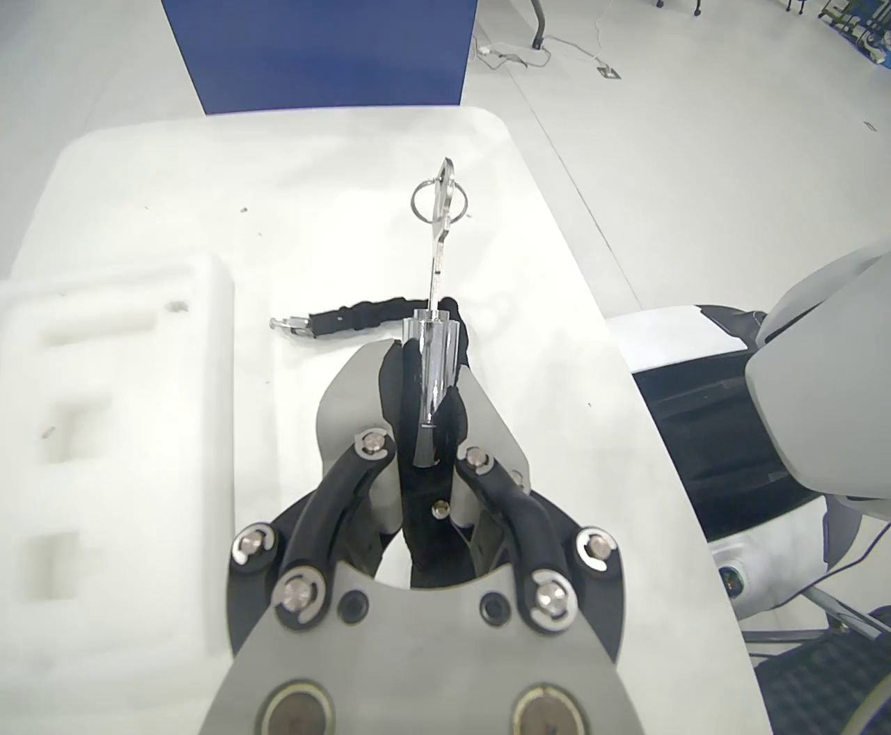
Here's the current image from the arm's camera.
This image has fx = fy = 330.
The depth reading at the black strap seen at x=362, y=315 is 30.4 centimeters.
